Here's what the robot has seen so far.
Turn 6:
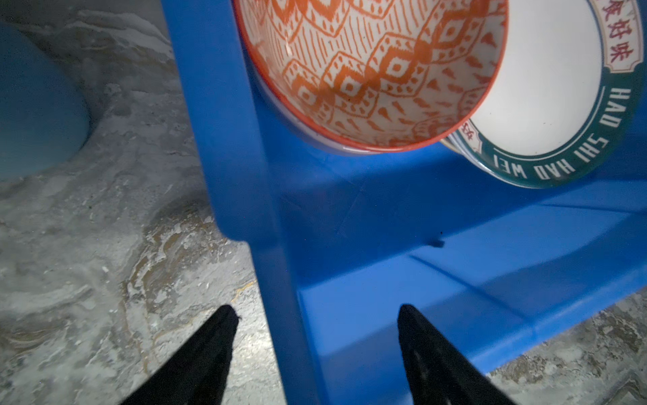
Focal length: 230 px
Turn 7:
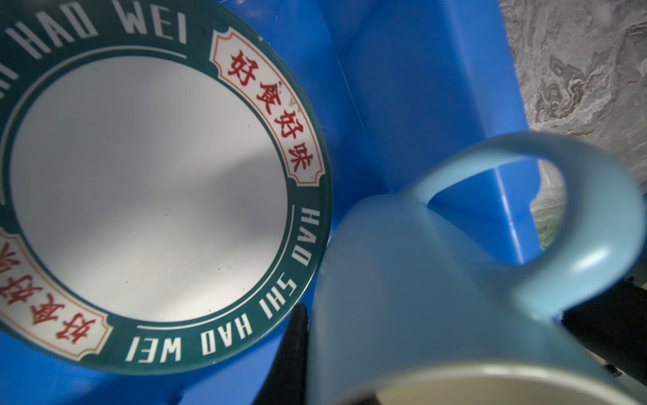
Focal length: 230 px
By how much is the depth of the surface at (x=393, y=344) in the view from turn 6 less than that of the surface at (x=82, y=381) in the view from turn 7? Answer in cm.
4
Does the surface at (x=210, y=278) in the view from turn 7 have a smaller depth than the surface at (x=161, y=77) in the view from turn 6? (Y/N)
Y
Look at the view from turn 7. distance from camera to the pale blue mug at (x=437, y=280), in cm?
6
